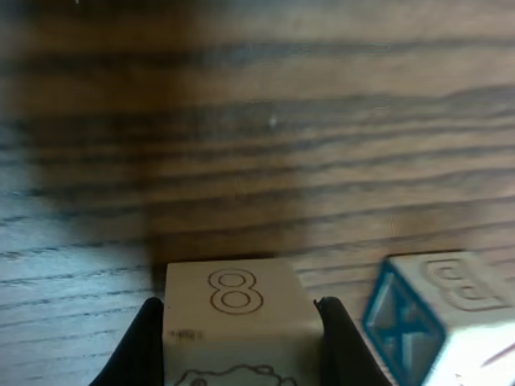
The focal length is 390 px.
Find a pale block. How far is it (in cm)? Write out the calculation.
Pixel: (241, 320)
Edge pixels: (163, 329), (322, 329)
Size in pixels = 322 − 163 = 159 px
Physical size ≈ 3.0 cm
Distance = focal length × physical size / size in pixels = 390 × 3.0 / 159 = 7.4 cm
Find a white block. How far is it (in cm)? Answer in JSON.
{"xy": [456, 331], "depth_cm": 9.2}
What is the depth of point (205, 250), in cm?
9.9
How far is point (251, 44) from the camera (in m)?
0.077
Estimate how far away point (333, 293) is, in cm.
11.9
